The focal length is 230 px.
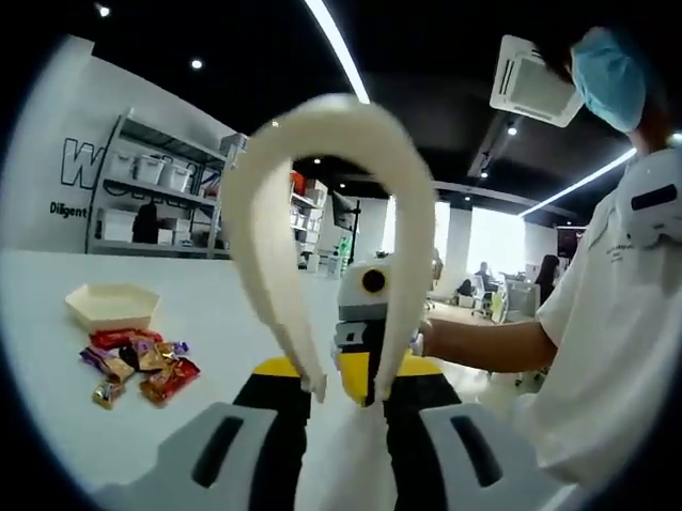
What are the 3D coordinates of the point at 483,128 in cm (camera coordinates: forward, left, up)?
(244.4, -209.0, 187.3)

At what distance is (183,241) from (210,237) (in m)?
0.363

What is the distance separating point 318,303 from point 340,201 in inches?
66.69

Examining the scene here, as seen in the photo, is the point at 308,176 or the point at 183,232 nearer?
the point at 183,232

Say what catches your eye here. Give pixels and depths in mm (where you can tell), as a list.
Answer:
- white table (202,309): 420 mm
- empty cream hexagonal container (112,306)

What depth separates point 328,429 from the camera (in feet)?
0.568

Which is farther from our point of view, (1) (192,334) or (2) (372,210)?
(2) (372,210)

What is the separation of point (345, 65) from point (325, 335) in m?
2.108

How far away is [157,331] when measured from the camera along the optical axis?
0.259 metres

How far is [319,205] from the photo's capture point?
16.678ft

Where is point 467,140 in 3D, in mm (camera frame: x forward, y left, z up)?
(2906, -2051, 1876)

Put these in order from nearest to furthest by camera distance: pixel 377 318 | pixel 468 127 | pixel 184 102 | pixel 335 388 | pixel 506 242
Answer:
pixel 377 318
pixel 335 388
pixel 184 102
pixel 468 127
pixel 506 242

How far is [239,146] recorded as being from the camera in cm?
242.0

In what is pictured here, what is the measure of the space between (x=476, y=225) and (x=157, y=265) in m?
6.139

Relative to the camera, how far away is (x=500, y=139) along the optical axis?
2493 millimetres

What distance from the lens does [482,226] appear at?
16.368ft

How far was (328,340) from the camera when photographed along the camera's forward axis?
1.350 ft

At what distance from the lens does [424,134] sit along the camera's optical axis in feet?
10.175
